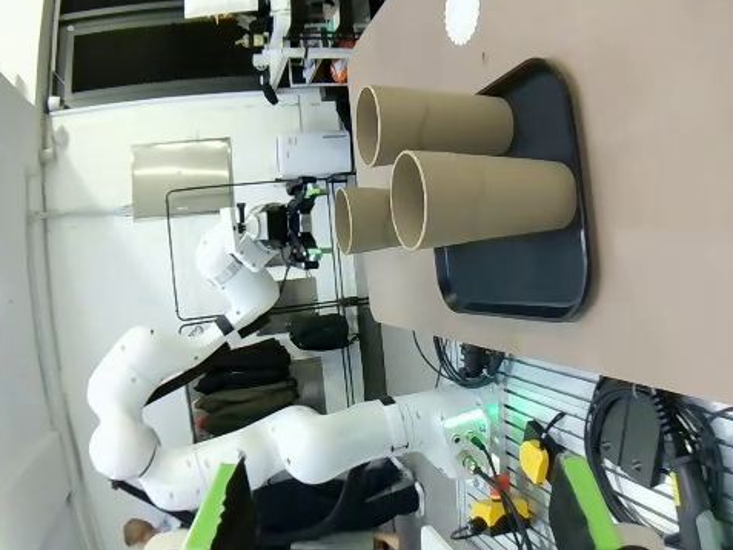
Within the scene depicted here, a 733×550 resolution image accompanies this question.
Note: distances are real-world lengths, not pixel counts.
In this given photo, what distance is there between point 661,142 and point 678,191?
0.04 metres

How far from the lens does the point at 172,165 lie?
4077mm

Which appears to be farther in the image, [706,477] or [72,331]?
[72,331]

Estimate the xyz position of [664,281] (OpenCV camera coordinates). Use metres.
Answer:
(0.232, 0.002, 0.393)

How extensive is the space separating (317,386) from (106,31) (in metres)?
3.50

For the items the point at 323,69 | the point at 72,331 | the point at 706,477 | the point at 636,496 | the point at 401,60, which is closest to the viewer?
the point at 706,477

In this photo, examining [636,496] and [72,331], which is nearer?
[636,496]

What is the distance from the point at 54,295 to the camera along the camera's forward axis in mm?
3777

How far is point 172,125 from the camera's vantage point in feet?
13.46

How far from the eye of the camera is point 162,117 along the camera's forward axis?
408.3cm

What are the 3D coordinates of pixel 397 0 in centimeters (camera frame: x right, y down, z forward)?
(4.8, -46.3, 86.3)

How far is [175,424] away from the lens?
4025 millimetres

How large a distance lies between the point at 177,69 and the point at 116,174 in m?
1.03

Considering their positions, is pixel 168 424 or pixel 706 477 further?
pixel 168 424

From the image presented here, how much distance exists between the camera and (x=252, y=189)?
422.1 centimetres

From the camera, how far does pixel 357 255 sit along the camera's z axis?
4.37m

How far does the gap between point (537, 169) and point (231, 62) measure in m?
4.43

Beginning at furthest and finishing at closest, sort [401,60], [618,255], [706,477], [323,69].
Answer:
1. [323,69]
2. [401,60]
3. [706,477]
4. [618,255]

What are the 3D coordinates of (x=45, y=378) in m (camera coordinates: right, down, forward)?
(-2.326, 0.702, 3.520)

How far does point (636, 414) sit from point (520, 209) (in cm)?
32.1

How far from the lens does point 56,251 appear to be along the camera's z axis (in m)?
3.80

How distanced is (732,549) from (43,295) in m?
4.13

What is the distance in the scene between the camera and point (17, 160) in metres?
3.35
